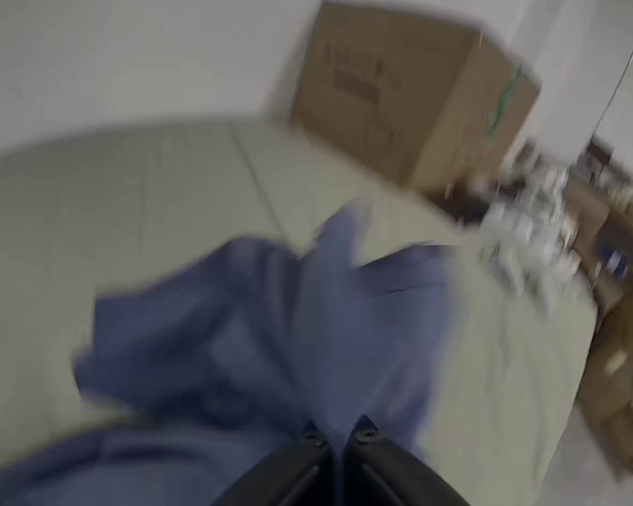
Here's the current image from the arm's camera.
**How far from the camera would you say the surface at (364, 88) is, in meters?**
0.793 m

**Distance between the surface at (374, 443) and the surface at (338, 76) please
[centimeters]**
98.9 cm

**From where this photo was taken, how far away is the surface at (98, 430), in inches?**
7.5 in

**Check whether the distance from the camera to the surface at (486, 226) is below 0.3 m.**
No

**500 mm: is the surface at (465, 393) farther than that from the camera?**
No

